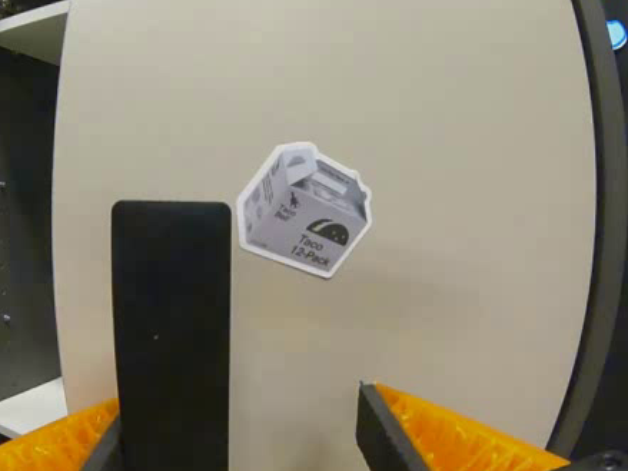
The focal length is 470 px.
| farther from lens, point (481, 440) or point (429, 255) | Point (429, 255). |
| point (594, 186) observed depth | 19.8 cm. |
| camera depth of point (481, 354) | 19.8 cm. |
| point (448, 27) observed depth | 18.3 cm. |
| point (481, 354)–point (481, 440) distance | 9.5 cm. |
